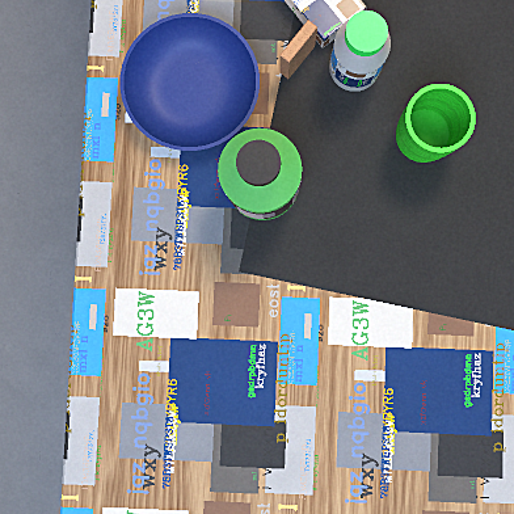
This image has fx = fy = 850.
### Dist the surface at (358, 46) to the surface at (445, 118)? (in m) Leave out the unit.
0.126

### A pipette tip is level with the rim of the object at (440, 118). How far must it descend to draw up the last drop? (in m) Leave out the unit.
0.070

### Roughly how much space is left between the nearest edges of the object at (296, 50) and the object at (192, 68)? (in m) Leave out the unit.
0.017

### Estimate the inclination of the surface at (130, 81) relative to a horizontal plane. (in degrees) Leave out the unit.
51

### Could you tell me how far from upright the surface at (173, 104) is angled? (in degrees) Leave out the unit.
90

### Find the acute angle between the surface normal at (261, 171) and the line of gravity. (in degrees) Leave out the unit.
0

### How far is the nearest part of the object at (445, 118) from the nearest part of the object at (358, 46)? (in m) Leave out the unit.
0.034

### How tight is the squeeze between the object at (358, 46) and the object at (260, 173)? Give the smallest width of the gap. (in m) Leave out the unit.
0.073

